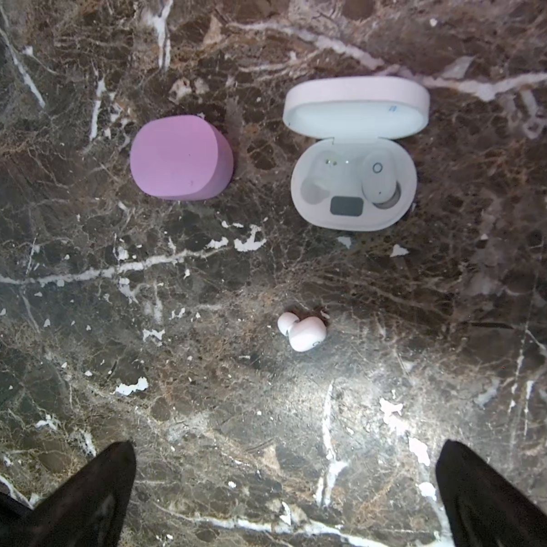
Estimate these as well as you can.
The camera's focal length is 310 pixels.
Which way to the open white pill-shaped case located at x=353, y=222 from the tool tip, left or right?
Right
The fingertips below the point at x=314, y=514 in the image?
No
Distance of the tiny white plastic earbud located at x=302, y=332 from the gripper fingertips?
Approximately 0.077 m
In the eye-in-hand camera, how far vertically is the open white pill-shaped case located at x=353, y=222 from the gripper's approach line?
Up by 0.045 m
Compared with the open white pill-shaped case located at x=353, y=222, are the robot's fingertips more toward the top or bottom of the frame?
Bottom
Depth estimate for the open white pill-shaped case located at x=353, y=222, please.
Approximately 0.149 m
